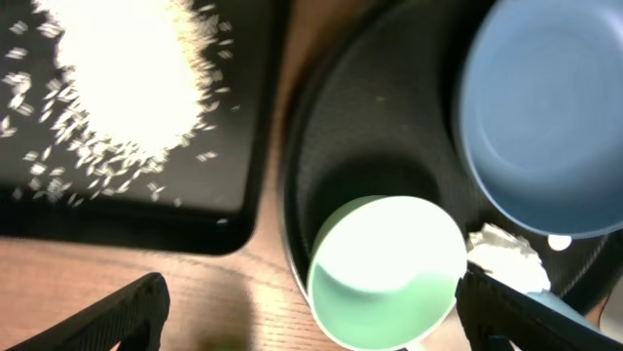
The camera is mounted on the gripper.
which way to nudge the arm for the shallow black tray @ <206, 227>, left or right
Use a full sentence. To reach the shallow black tray @ <206, 227>, the hand has to go left.
What's the camera's distance to the shallow black tray @ <206, 227>? Measure in centimetres. Use a full sentence. The depth of the shallow black tray @ <206, 227> is 23.6 centimeters.
